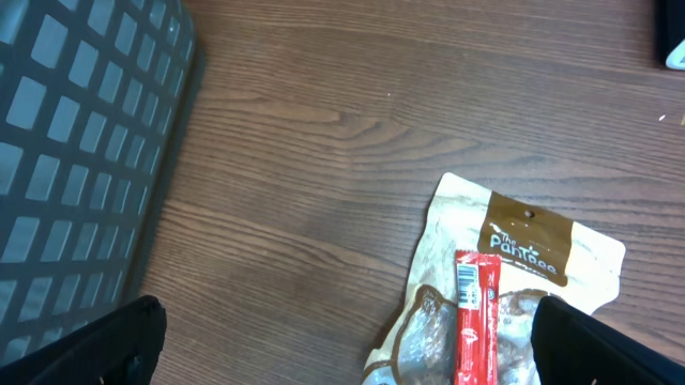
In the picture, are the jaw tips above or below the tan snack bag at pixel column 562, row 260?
below
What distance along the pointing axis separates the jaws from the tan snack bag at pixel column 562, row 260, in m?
0.150 m
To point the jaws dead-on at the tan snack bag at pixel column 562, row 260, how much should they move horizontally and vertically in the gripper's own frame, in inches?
right: 6.7 in and down: 3.7 in
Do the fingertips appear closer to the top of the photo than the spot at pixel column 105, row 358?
yes
